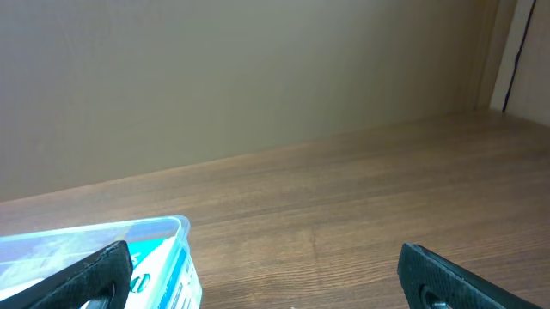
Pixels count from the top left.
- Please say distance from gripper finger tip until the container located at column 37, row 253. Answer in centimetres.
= 31.8
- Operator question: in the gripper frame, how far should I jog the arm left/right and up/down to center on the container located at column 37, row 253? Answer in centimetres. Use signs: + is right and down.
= (-24.5, 14.3)
